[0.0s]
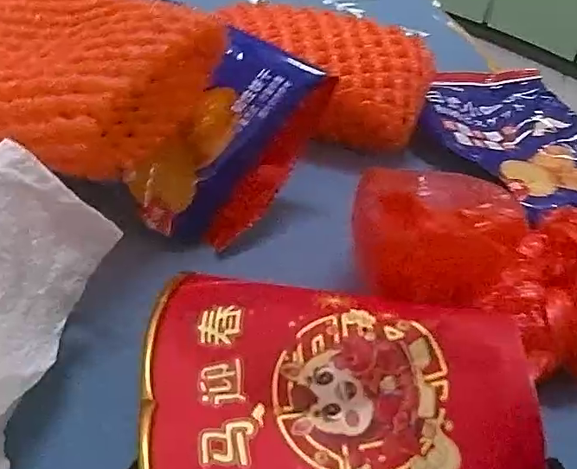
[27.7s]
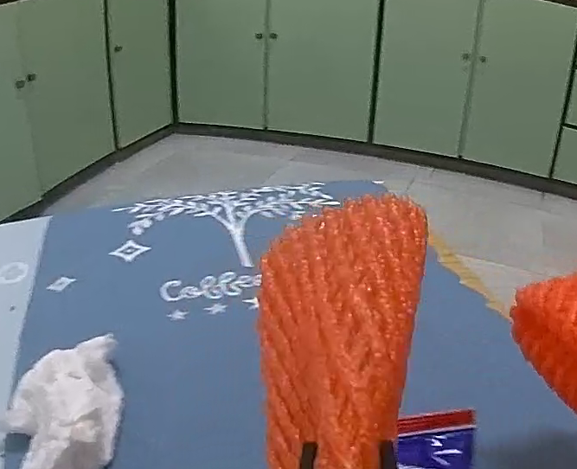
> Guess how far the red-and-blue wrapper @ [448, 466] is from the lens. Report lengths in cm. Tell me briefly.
21.0 centimeters.
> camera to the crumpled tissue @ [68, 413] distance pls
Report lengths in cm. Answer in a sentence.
It's about 22.7 centimeters away.
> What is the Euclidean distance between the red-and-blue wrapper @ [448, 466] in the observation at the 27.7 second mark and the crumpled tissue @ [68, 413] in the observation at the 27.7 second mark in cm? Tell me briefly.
roughly 17.9 centimeters
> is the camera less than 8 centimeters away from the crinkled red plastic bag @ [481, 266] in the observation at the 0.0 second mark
no
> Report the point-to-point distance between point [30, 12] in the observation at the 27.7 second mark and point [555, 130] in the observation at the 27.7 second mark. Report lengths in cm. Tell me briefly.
188.9 centimeters
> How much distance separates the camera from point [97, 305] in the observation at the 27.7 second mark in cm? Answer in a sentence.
I'd estimate 35.7 centimeters.
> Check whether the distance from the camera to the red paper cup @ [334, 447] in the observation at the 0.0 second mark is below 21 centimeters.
yes
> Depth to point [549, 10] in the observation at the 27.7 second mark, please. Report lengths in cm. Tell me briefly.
162.7 centimeters or so.
